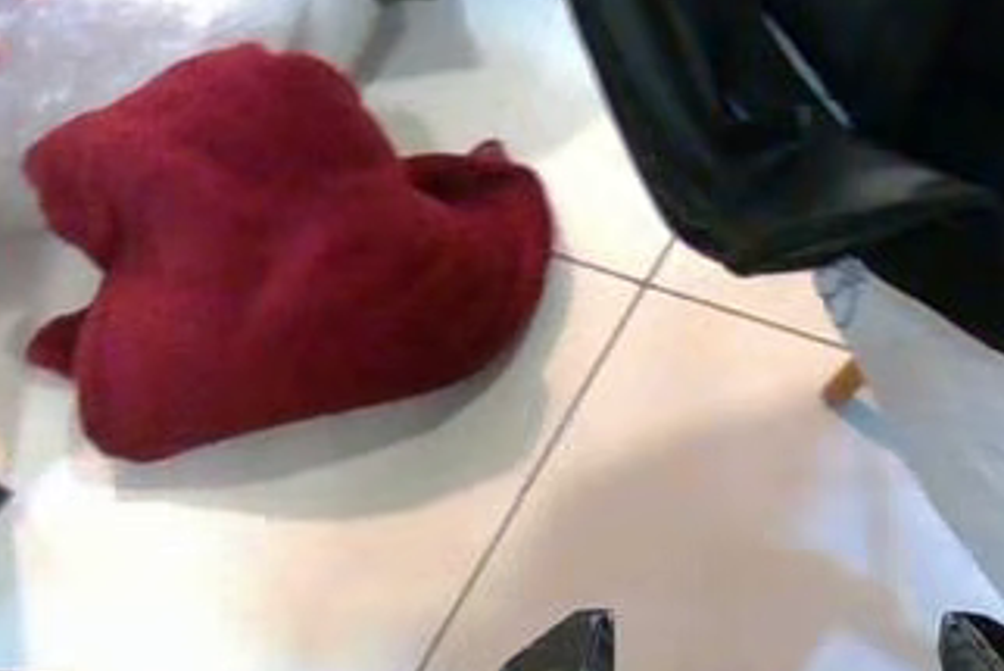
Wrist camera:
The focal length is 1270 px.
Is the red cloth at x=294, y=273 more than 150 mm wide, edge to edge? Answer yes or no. Yes
